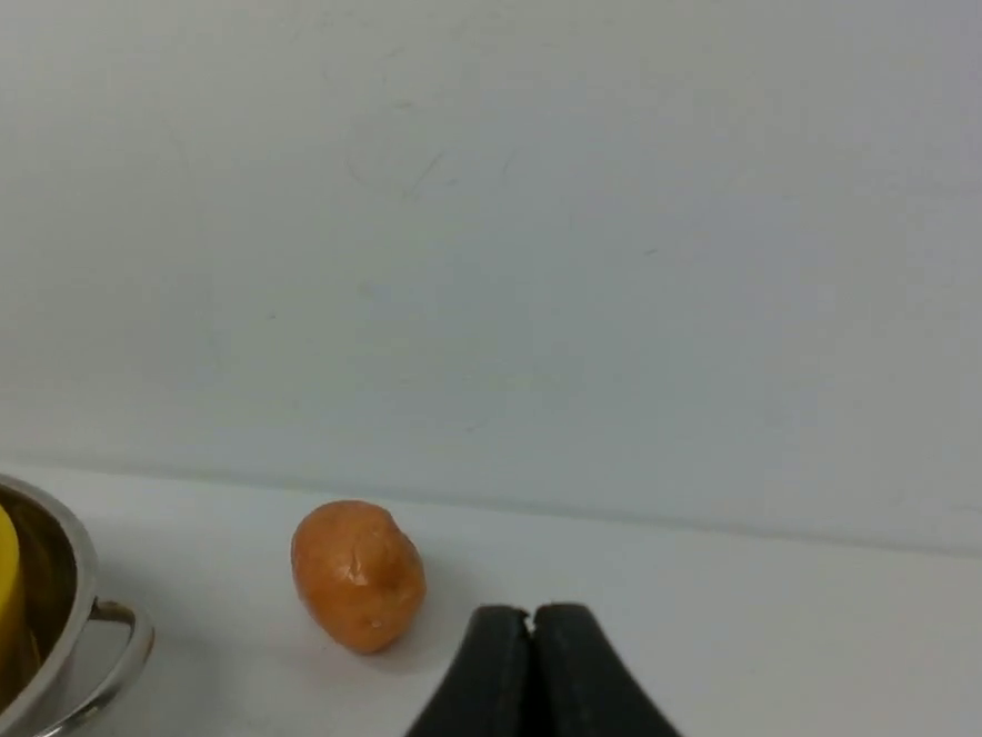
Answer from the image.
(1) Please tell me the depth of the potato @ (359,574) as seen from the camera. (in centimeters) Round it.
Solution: about 47 cm
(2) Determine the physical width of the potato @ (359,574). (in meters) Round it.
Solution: about 0.06 m
